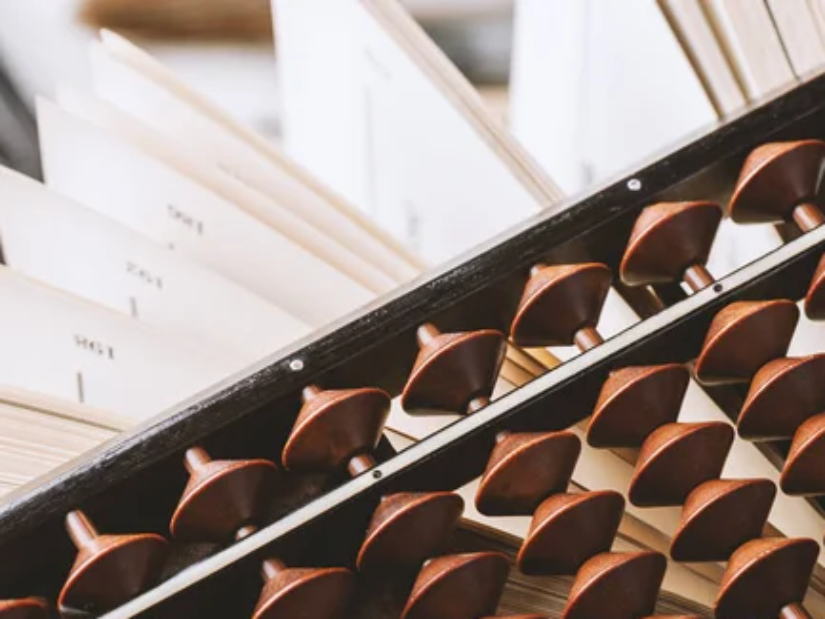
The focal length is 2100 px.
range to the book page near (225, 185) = 44.1 cm.
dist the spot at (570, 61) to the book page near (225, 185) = 8.8 cm.
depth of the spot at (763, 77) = 44.4 cm.
